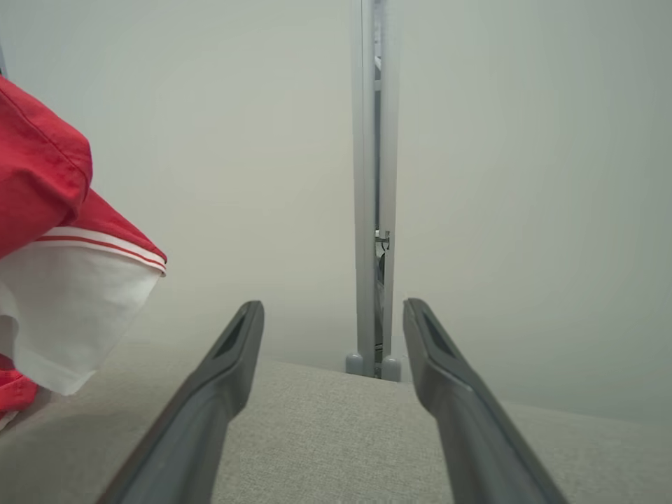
the spot at pixel x=323, y=339 distance from viewpoint = 28.6 in.
measured depth of the spot at pixel x=511, y=101 = 20.1 in.
farther target (the spot at pixel x=278, y=382, the spot at pixel x=321, y=94) = The spot at pixel x=321, y=94.
which farther the spot at pixel x=79, y=260 vs the spot at pixel x=169, y=157 = The spot at pixel x=169, y=157.
lens-to-spot at pixel x=353, y=300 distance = 26.8 in.
